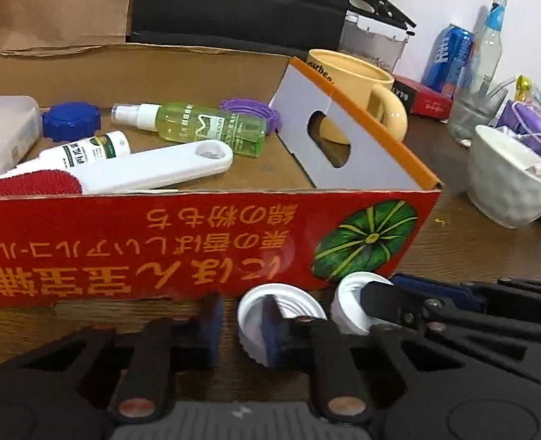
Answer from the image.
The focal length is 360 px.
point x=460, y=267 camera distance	24.5 centimeters.
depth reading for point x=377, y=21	40.3 centimeters.
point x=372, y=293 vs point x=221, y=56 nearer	Point x=372, y=293.
